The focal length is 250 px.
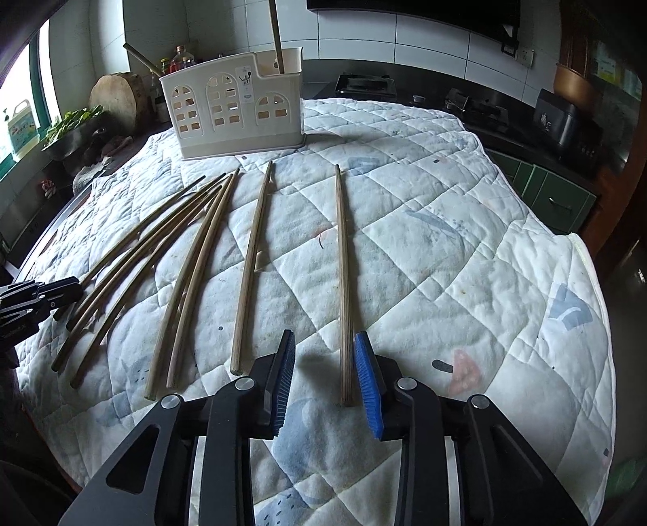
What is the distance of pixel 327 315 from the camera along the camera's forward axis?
147 mm

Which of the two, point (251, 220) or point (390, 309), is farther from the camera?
point (251, 220)

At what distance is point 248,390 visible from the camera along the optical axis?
72 mm

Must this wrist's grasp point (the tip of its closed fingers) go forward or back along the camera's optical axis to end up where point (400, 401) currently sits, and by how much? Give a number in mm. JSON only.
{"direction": "back", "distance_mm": 58}

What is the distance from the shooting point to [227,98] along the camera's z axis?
23.3 cm

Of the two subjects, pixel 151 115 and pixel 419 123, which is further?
pixel 151 115

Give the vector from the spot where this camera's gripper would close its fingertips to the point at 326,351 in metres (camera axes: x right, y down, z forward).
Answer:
(0.001, 0.005, 0.003)

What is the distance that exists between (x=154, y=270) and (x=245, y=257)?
81 millimetres

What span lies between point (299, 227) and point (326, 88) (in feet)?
2.80

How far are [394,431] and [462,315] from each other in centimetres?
10.7

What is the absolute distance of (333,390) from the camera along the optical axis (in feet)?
0.39

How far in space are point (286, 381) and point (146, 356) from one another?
0.10 meters

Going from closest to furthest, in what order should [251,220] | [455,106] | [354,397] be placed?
[354,397]
[251,220]
[455,106]

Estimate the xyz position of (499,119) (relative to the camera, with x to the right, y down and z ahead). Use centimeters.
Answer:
(61.9, -54.5, 57.7)

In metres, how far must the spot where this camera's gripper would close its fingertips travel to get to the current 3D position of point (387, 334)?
0.04

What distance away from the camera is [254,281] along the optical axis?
16.2 cm

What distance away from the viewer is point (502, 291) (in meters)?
0.15

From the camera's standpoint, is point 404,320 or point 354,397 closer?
point 354,397

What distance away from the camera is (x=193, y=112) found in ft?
0.80

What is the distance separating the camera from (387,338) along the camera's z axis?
13.6 centimetres

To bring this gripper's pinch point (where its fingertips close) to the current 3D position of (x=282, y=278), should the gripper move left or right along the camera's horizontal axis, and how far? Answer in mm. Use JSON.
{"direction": "left", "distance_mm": 28}

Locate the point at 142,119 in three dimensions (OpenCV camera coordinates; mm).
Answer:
(-615, -536, 557)

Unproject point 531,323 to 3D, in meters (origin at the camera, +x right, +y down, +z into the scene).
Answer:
(0.148, 0.034, 0.127)

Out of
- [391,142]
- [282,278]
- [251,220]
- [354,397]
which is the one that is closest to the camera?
[354,397]

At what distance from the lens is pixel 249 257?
17.0 cm

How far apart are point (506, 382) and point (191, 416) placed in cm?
15.7

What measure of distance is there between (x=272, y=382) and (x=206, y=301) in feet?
0.31
